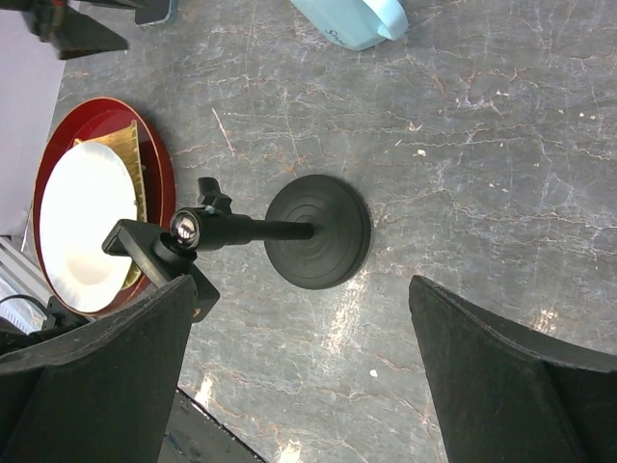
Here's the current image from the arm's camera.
Q1. How much do the fingers need to go left or right to get in line with the light blue mug? Round it.
A1. Seen from the wrist camera, the light blue mug is offset from the fingertips by 4cm to the right.

Q2. find the forward offset of the light blue mug from the fingertips along the gripper's pointing direction
Round it.
A2. The along-axis distance from the fingertips to the light blue mug works out to 24cm.

